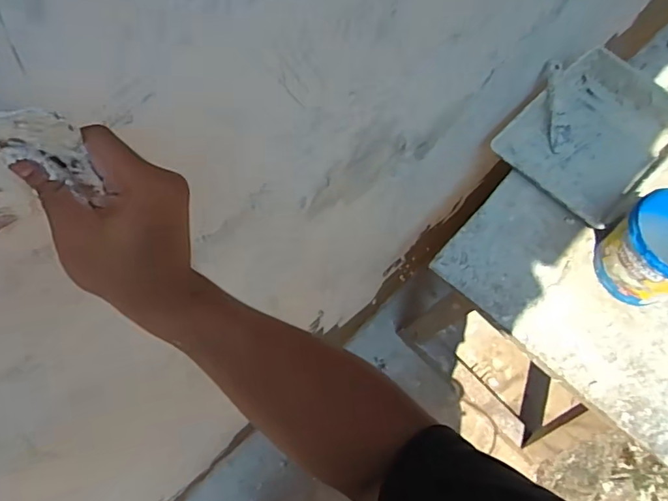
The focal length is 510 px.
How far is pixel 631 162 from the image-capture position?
1.051 meters

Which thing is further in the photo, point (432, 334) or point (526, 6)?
point (432, 334)

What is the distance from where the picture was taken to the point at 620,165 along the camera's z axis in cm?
104.0

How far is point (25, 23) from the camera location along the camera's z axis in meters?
0.273

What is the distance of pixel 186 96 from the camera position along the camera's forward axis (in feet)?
1.270

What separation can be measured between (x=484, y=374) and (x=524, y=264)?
0.561m

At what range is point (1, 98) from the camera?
0.947 feet

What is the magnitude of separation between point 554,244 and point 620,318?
179mm

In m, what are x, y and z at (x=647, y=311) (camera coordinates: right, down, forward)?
(0.589, 0.115, 0.919)

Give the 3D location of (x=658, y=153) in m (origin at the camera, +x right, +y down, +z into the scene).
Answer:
(0.688, -0.206, 1.036)

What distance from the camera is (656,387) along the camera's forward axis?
2.771ft

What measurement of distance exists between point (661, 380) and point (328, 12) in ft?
2.696

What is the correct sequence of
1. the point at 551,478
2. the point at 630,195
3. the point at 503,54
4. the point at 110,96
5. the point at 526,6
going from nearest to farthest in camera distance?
the point at 110,96
the point at 526,6
the point at 503,54
the point at 630,195
the point at 551,478

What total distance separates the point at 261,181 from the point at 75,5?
0.888ft

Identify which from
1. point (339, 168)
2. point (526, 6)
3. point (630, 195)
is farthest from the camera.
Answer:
point (630, 195)

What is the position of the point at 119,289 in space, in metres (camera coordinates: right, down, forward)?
(-0.118, 0.022, 0.295)

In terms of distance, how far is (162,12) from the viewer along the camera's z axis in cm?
32.2

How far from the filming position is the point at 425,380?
53.69 inches

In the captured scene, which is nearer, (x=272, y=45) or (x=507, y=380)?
(x=272, y=45)

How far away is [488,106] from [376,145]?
366 millimetres

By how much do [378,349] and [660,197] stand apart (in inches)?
30.37

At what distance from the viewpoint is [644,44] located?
79.07 inches

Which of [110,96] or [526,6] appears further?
[526,6]
